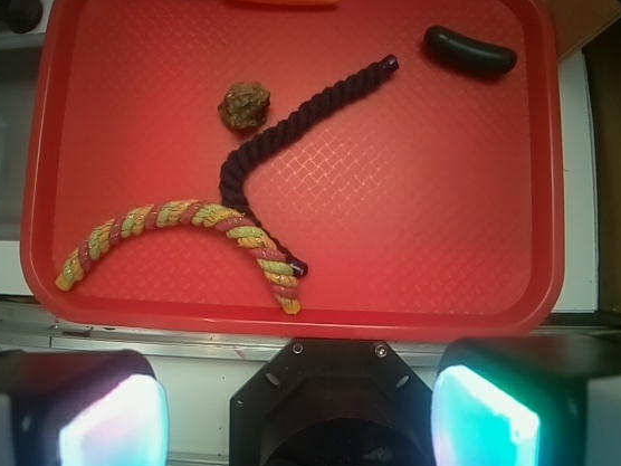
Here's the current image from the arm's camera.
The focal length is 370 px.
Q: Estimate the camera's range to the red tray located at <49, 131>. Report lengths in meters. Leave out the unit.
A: 0.279
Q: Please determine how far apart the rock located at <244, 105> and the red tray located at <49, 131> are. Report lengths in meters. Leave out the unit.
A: 0.166
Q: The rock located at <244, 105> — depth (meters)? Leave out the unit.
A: 0.261
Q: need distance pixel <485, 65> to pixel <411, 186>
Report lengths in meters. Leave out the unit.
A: 0.107
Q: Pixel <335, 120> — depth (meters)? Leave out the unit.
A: 0.288
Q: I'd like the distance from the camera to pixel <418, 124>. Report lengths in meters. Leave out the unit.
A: 0.288
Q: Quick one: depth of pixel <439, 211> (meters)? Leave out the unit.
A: 0.284
